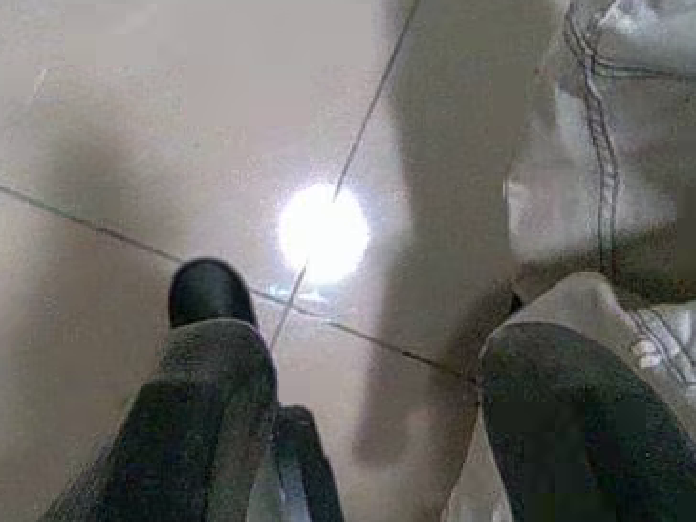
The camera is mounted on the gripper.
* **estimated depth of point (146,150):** 62 centimeters
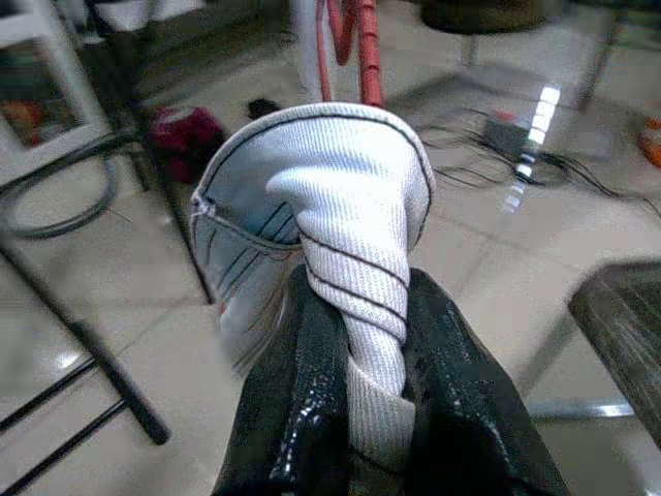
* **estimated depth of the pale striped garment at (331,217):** 7 centimeters
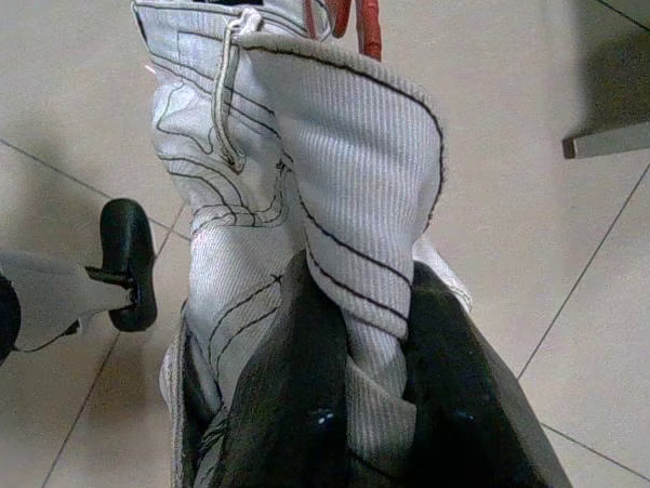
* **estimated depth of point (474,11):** 62 centimeters
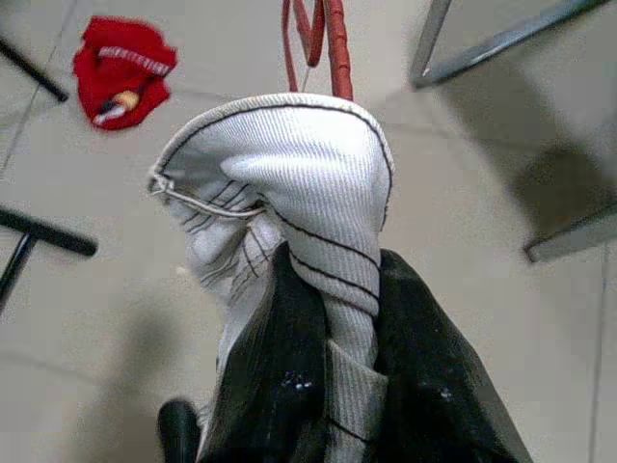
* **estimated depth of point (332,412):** 6 centimeters
